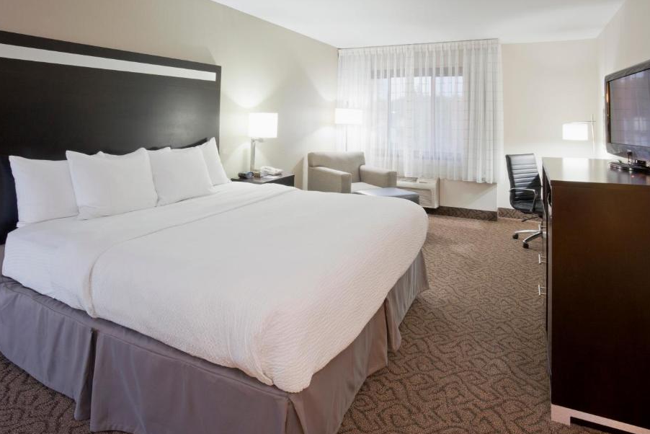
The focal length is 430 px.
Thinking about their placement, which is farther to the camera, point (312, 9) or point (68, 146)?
point (312, 9)

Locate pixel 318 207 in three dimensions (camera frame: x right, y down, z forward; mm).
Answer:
(-49, -65, 3102)

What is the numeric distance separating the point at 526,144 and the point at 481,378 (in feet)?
15.4

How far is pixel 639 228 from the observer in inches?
69.7

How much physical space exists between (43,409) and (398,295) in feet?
6.75

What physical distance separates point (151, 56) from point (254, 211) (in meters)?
1.72

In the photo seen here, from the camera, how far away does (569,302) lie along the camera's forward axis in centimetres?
193

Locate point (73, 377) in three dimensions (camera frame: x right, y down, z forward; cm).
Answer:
(-123, 79, 210)

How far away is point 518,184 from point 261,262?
171 inches

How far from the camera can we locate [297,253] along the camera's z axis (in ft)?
6.53

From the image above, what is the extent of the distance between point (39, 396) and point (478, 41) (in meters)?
6.24

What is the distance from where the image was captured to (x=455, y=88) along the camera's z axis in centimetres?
624

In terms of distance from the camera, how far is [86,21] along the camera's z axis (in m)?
3.13

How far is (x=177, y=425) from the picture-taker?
5.77 ft

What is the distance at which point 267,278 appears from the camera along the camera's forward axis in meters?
1.68

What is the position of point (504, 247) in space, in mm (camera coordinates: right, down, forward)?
(2122, 362, 4987)

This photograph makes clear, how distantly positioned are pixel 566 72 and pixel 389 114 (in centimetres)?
248

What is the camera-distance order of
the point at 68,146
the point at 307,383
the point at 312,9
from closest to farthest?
1. the point at 307,383
2. the point at 68,146
3. the point at 312,9

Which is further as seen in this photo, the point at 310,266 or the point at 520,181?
the point at 520,181

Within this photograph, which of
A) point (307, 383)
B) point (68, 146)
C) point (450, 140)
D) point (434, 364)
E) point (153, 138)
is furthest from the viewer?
point (450, 140)

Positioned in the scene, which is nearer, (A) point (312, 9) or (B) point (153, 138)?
(B) point (153, 138)

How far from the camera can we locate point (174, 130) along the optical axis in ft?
12.7

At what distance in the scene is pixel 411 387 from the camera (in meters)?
2.31
